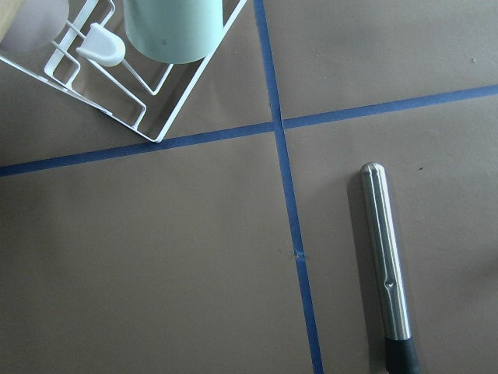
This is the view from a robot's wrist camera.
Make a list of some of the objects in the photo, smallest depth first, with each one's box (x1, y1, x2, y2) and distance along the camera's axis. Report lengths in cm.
- light green cup: [123, 0, 223, 64], 24.9 cm
- silver metal rod: [361, 163, 411, 340], 35.0 cm
- white wire dish rack: [0, 0, 247, 143], 36.4 cm

